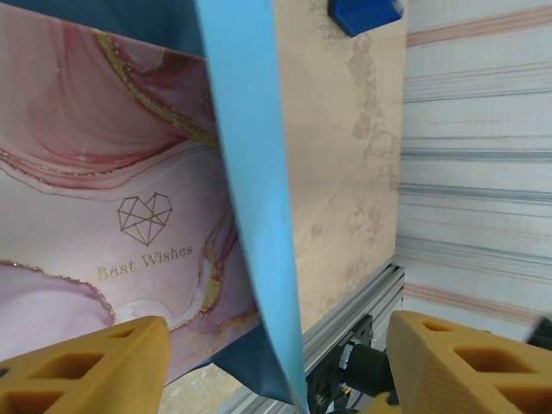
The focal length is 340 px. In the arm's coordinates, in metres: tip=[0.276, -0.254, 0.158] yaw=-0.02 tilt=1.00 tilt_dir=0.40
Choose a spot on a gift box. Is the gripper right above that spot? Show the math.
Gift box: pixel (95, 173)
Where the gripper would land: (131, 279)
Gap right in the picture ~ -0.013 m
Gap up in the picture ~ 0.043 m
Picture right, in the arm's axes = (cos(yaw), sin(yaw)) = (cos(-0.02), sin(-0.02)) = (1.000, -0.020)
Picture up, in the arm's axes = (-sin(yaw), cos(yaw)) = (0.020, 1.000)
Move = gap right * picture right + gap up * picture up = -0.013 * (1.000, -0.020) + 0.043 * (0.020, 1.000) = (-0.012, 0.043) m
Goal = tip + move = (0.276, -0.254) + (-0.012, 0.043) = (0.264, -0.211) m
Length of the move = sqrt((-0.012)**2 + 0.043**2) = 0.045 m
Lined up (within 0.02 m)? 0.045 >= 0.02, so no
